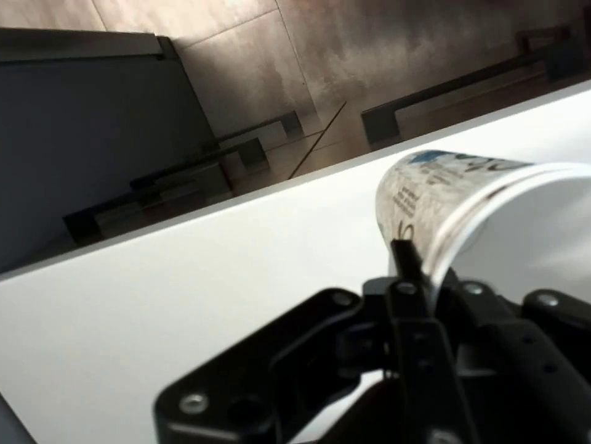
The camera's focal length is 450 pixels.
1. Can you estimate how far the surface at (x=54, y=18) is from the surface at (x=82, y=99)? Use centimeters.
63.2 cm
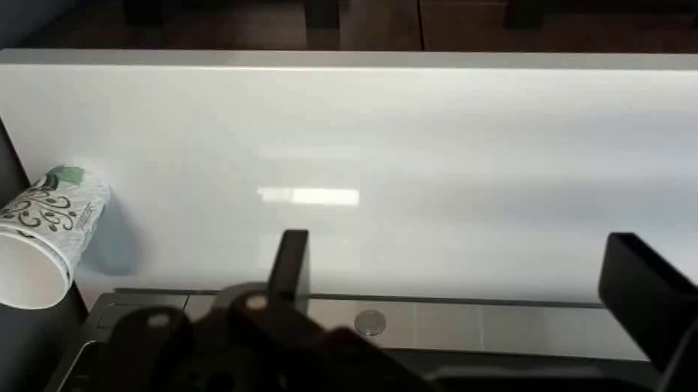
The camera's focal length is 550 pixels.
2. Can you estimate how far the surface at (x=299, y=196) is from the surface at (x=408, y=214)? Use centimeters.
11.0 cm
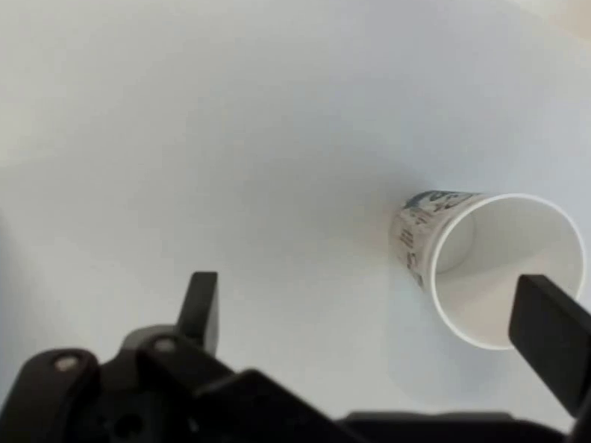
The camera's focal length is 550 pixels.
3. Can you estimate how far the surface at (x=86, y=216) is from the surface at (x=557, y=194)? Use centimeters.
34.8 cm
